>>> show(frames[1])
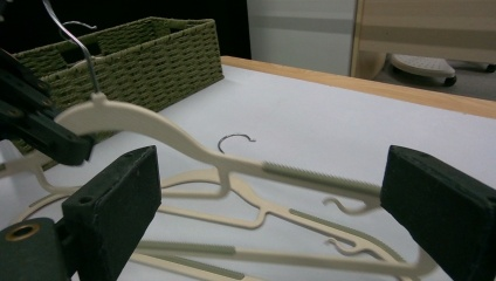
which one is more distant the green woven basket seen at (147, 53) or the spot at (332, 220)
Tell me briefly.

It would be the green woven basket seen at (147, 53).

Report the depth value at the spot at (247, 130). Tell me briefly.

38.5 centimeters or so.

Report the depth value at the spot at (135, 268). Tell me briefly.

It's about 22.6 centimeters away.

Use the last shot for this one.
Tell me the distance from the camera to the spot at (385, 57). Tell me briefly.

Depth: 183.5 centimeters.

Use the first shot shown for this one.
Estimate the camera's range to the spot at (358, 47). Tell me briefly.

Maybe 140.5 centimeters.

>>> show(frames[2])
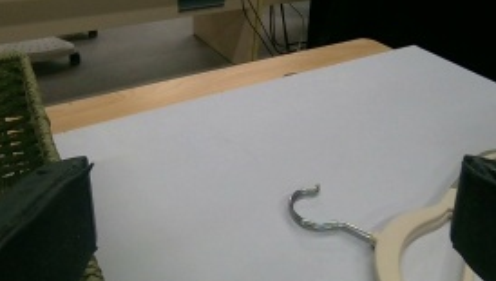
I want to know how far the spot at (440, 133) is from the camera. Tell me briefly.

About 48.0 centimeters.

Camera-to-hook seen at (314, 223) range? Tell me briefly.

I'd estimate 33.9 centimeters.

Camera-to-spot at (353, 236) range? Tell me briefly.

It's roughly 33.6 centimeters from the lens.

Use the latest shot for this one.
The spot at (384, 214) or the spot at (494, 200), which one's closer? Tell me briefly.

The spot at (494, 200) sits closer.

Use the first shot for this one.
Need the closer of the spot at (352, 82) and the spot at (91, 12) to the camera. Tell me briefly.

It looks like the spot at (352, 82) is nearer.

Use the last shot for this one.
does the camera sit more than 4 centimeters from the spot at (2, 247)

yes

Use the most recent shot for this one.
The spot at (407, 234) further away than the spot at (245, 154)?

no

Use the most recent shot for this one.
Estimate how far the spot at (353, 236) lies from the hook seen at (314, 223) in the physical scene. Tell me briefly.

It comes to 3.5 centimeters.

